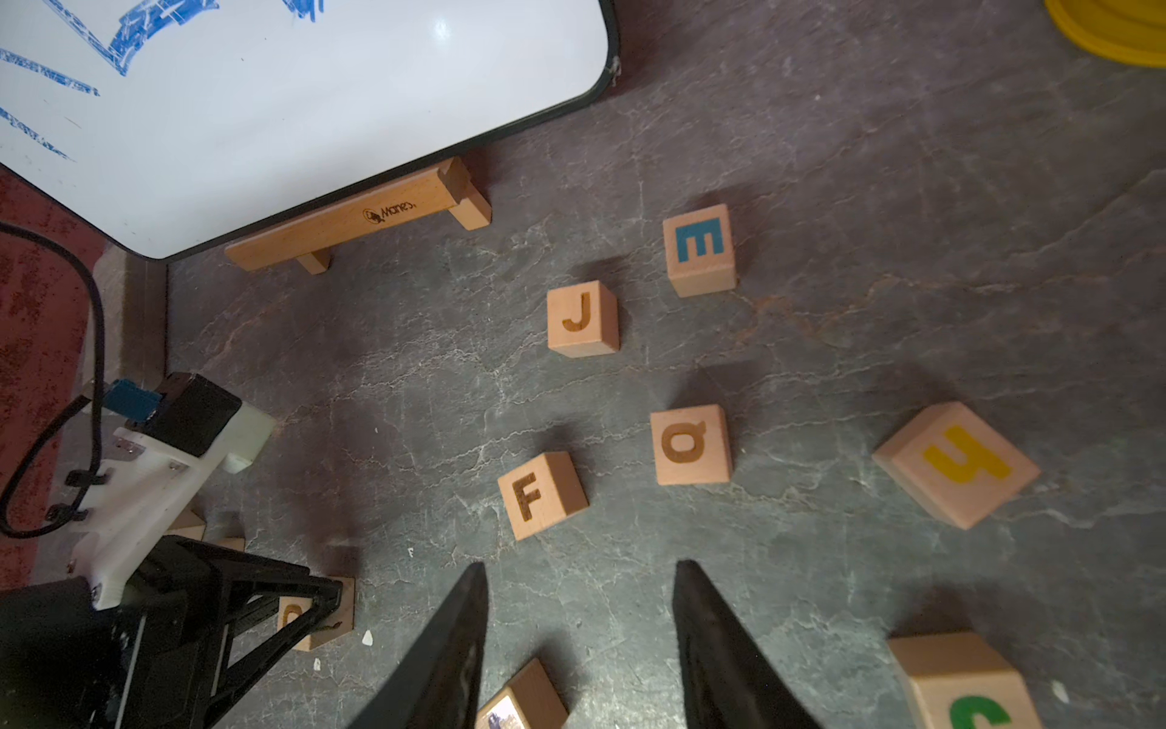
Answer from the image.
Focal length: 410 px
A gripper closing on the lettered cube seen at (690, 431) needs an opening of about 3.1 cm.
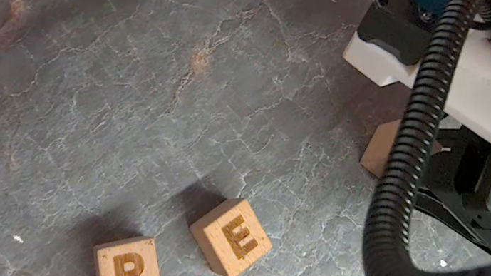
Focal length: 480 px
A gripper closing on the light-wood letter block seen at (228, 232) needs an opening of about 3.4 cm.
